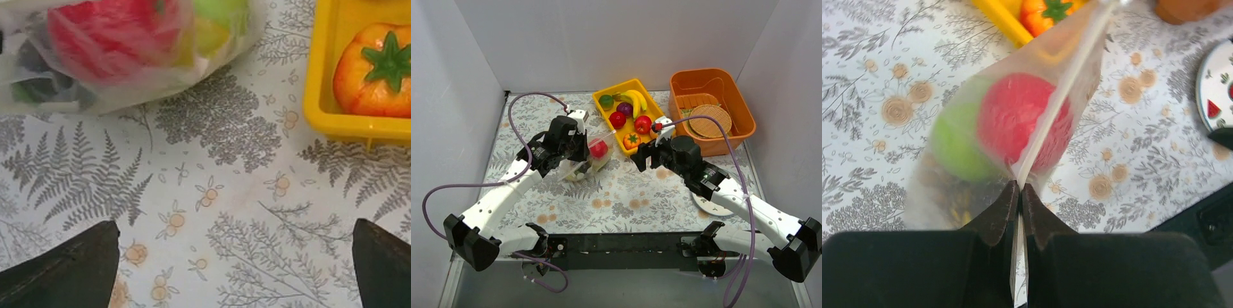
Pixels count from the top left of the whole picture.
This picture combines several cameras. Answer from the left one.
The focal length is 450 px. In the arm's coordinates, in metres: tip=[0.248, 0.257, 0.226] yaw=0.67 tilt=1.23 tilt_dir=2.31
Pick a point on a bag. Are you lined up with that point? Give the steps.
Bag: at (119, 23)
Going straight down, the gripper lands at: (294, 292)
Gap right in the picture ~ -0.076 m
Gap up in the picture ~ 0.133 m
Picture right, in the arm's axes = (cos(yaw), sin(yaw)) = (cos(0.67), sin(0.67)) = (0.784, 0.621)
Picture up, in the arm's axes = (-sin(yaw), cos(yaw)) = (-0.621, 0.784)
Move = gap right * picture right + gap up * picture up = -0.076 * (0.784, 0.621) + 0.133 * (-0.621, 0.784) = (-0.142, 0.057) m
Goal = tip + move = (0.248, 0.257) + (-0.142, 0.057) = (0.106, 0.314) m
Length of the move = sqrt((-0.142)**2 + 0.057**2) = 0.153 m
Lined up (within 0.02 m)? 0.153 >= 0.02, so no
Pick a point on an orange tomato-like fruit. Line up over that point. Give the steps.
Orange tomato-like fruit: at (392, 67)
Going straight down, the gripper lands at: (294, 292)
Gap right in the picture ~ 0.081 m
Gap up in the picture ~ 0.145 m
Picture right, in the arm's axes = (cos(yaw), sin(yaw)) = (cos(0.67), sin(0.67)) = (0.784, 0.621)
Picture up, in the arm's axes = (-sin(yaw), cos(yaw)) = (-0.621, 0.784)
Move = gap right * picture right + gap up * picture up = 0.081 * (0.784, 0.621) + 0.145 * (-0.621, 0.784) = (-0.027, 0.164) m
Goal = tip + move = (0.248, 0.257) + (-0.027, 0.164) = (0.221, 0.421) m
Length of the move = sqrt((-0.027)**2 + 0.164**2) = 0.166 m
Lined up before the move (within 0.02 m)? 0.166 >= 0.02, so no
